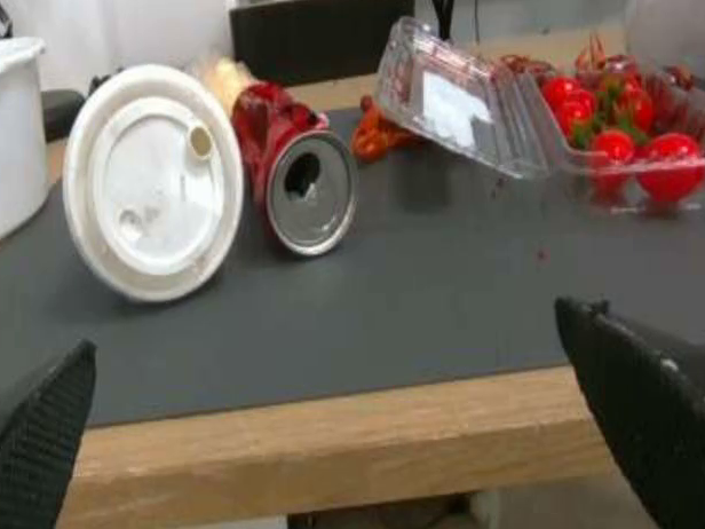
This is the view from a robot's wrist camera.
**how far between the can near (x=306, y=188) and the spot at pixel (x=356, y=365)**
roughly 0.105 metres

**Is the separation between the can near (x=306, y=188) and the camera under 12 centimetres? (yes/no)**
no

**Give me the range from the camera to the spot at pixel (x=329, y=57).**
roughly 0.707 metres

